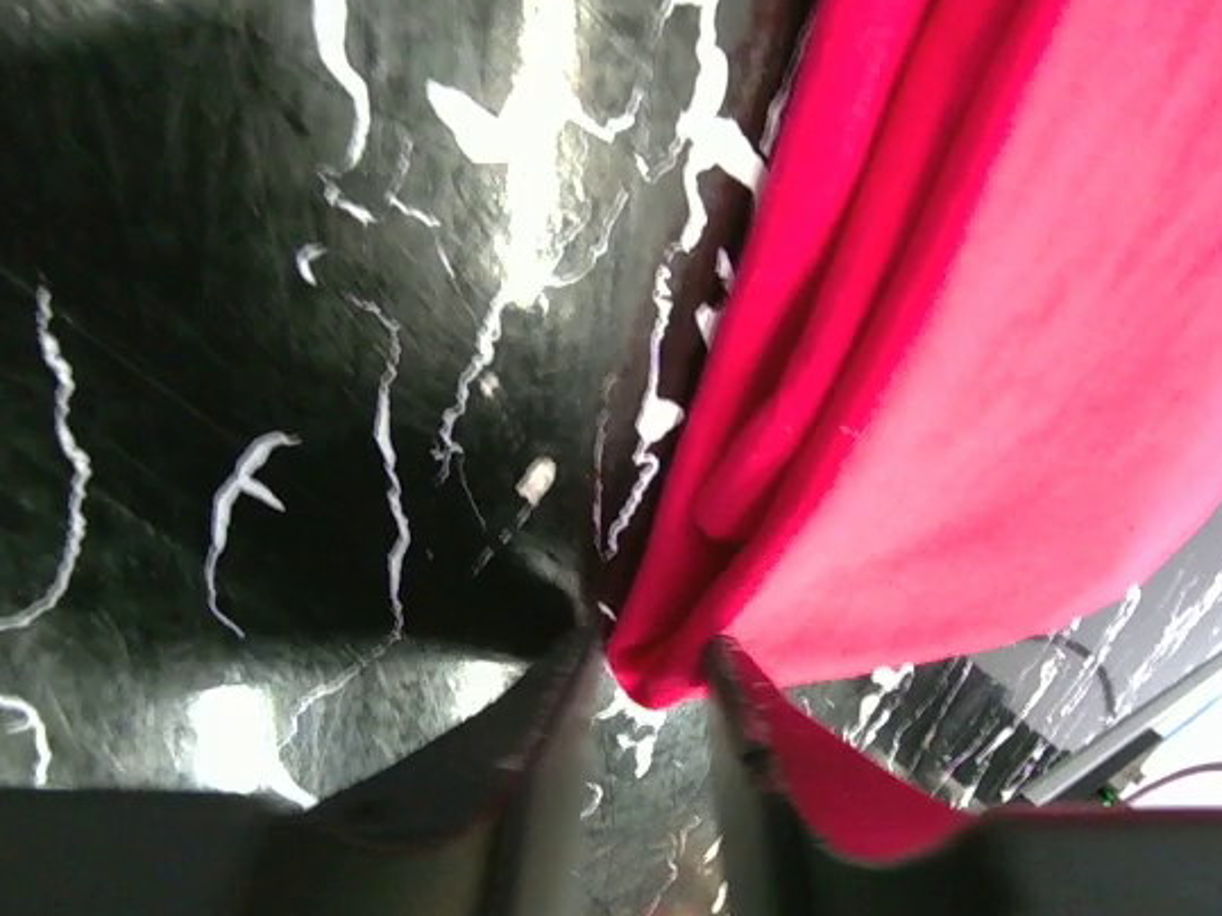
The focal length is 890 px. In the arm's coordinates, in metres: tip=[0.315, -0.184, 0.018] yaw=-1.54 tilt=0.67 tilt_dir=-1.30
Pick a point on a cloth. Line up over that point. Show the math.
Cloth: pixel (1064, 239)
Going straight down, the gripper lands at: (632, 645)
Gap right in the picture ≈ 0.072 m
Gap up in the picture ≈ 0.060 m
Picture right, in the arm's axes = (cos(yaw), sin(yaw)) = (cos(-1.54), sin(-1.54)) = (0.031, -1.000)
Picture up, in the arm's axes = (-sin(yaw), cos(yaw)) = (1.000, 0.031)
Move = gap right × picture right + gap up × picture up = 0.072 × (0.031, -1.000) + 0.060 × (1.000, 0.031) = (0.062, -0.070) m
New position = tip + move = (0.315, -0.184) + (0.062, -0.070) = (0.377, -0.254) m
Distance to move = √(0.062² + (-0.070)²) = 0.094 m
Lined up before moving (within 0.02 m)? 0.094 ≥ 0.02, so no
